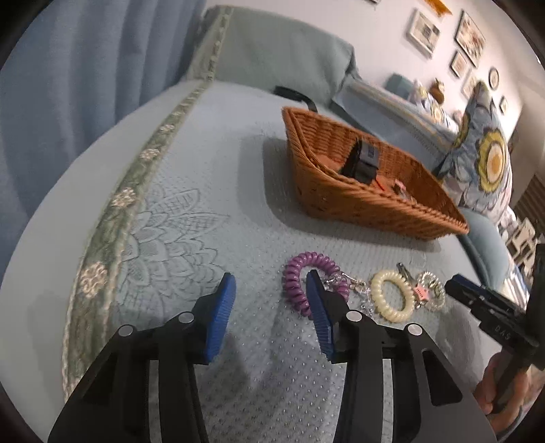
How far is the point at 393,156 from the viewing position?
32.3 cm

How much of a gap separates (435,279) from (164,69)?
0.902 meters

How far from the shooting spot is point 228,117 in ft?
1.200

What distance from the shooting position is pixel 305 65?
0.821 meters

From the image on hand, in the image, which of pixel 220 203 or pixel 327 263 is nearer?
pixel 327 263

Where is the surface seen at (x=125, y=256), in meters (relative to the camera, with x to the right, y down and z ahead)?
(-0.108, 0.023, 0.125)

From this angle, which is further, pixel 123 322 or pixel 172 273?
pixel 172 273

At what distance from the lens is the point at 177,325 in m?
0.070

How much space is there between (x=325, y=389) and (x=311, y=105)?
3.036 feet

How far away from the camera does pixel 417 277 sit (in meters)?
0.193

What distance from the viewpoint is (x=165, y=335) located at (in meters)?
0.064

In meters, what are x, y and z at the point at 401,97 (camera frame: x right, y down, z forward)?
(0.846, -0.844, 0.999)

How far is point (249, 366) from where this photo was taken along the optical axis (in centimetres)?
10.2

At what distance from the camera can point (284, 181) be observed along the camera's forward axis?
0.793 feet

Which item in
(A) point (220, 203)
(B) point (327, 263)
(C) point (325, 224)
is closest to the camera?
(B) point (327, 263)

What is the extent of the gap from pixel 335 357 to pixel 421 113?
820 millimetres

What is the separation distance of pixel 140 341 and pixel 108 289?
73mm
